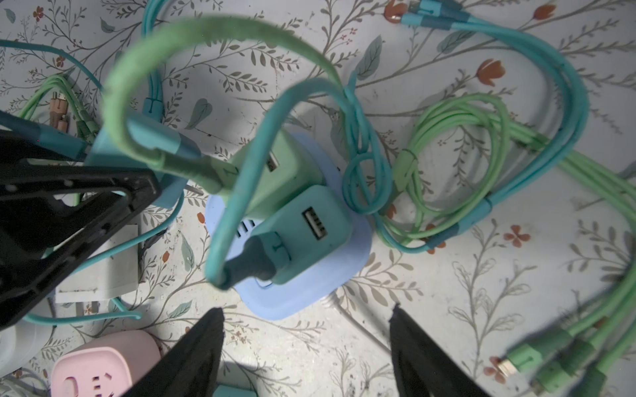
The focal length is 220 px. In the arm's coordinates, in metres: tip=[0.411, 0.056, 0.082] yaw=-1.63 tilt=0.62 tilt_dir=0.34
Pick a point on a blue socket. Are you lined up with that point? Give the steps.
Blue socket: at (310, 288)
Where the gripper would land if lowered straight down: (321, 292)
Gap right in the picture ≈ -0.007 m
Gap up in the picture ≈ 0.001 m
Picture right, in the arm's axes = (cos(yaw), sin(yaw)) = (cos(-1.63), sin(-1.63)) = (-0.059, -0.998)
Picture up, in the arm's axes = (-sin(yaw), cos(yaw)) = (0.998, -0.059)
Move = gap right * picture right + gap up * picture up = -0.007 * (-0.059, -0.998) + 0.001 * (0.998, -0.059) = (0.001, 0.007) m
Goal = tip + move = (0.411, 0.056) + (0.001, 0.007) = (0.412, 0.063) m
Length of the move = sqrt(0.001^2 + 0.007^2) = 0.007 m
Lined up (within 0.02 m)? 0.007 < 0.02, so yes
